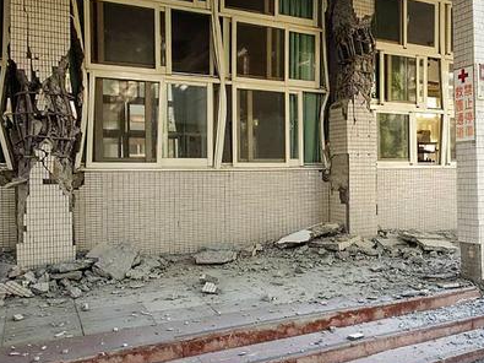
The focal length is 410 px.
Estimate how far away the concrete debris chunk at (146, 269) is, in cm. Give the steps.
Edges: (130, 268), (163, 268)
Real span ≈ 35.7 cm
Span in the image = 163 - 130 = 33 px
Depth = focal length * real span / span in the image = 410 * 35.7 / 33 = 443.5 cm
